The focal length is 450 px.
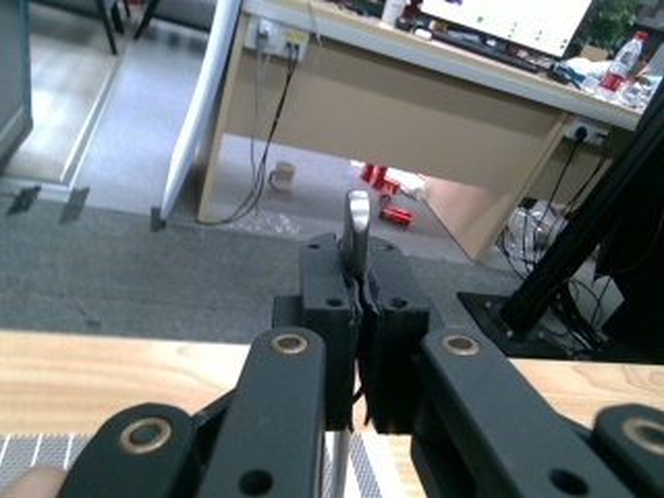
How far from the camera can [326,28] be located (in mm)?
1235

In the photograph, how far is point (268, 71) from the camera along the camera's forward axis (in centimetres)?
126.7

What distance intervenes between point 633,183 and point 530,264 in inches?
34.40

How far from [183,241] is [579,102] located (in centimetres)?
141.5

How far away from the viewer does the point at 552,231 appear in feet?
7.49

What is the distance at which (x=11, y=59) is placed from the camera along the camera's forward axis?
128.4 cm

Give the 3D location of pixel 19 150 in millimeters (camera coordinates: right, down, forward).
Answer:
(-1095, -346, 1506)

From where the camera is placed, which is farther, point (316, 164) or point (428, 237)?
point (316, 164)

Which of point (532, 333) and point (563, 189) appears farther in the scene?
point (563, 189)

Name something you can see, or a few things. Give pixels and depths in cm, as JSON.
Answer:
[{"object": "silver metal fork", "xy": [357, 220], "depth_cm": 9.1}]

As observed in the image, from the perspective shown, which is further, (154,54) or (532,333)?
(154,54)

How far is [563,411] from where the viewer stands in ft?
1.09

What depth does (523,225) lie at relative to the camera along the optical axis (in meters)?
2.28

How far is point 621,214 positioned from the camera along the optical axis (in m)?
1.34

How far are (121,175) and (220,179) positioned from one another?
38.1 cm

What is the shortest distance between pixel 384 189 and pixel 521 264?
2.351 ft

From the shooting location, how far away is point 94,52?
2.55m

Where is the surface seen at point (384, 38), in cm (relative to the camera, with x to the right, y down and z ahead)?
(14.9, -59.9, 128.6)
